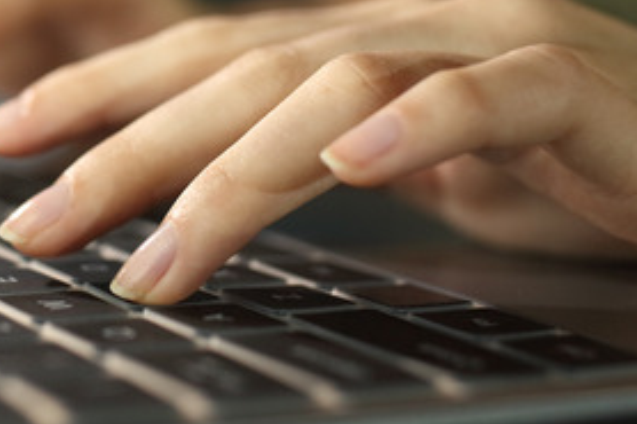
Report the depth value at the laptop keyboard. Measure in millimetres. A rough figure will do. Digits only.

326

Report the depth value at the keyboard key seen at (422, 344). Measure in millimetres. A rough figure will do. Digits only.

325

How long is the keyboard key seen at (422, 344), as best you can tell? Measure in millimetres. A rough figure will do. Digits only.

38

